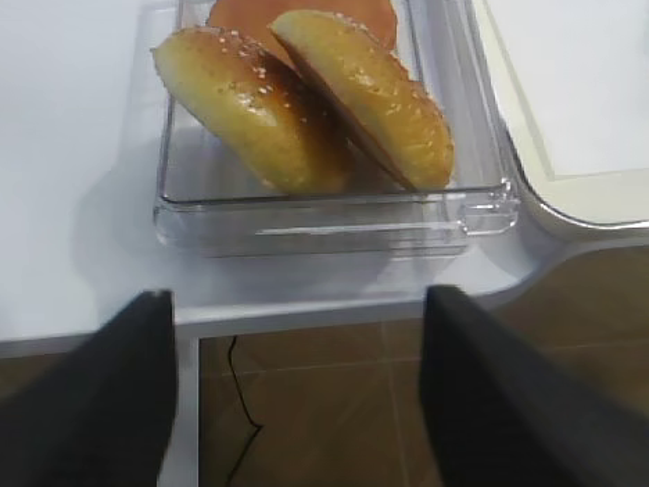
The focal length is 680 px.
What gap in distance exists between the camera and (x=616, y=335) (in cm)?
116.6

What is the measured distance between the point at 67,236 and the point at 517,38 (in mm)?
249

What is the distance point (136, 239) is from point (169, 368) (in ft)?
0.640

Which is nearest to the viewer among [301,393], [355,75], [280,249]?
[355,75]

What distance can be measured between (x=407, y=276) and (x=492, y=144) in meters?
0.067

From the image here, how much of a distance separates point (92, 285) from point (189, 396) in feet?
2.791

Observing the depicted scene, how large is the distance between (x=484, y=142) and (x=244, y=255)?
0.117 m

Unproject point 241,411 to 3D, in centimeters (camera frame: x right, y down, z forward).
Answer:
(-13.3, 26.8, 110.3)

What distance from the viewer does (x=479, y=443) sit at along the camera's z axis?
0.093m

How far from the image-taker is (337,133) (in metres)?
0.266

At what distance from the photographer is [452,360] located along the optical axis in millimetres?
103

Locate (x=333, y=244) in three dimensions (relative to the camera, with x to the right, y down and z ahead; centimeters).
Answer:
(0.4, 0.1, 28.1)

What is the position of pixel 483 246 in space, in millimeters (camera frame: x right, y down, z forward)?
(69, 1, 299)

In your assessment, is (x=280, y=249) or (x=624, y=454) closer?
(x=624, y=454)

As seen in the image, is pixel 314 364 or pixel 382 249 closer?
pixel 382 249

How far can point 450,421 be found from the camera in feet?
0.348

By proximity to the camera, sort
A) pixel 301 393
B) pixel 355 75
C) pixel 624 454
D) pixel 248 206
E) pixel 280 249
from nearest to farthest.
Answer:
pixel 624 454 < pixel 355 75 < pixel 248 206 < pixel 280 249 < pixel 301 393

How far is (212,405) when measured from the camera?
1108 mm

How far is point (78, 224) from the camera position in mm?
306

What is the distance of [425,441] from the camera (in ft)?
3.526

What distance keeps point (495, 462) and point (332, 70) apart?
16.8 cm

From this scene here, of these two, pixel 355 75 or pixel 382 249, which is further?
pixel 382 249

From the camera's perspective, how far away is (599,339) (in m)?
1.164
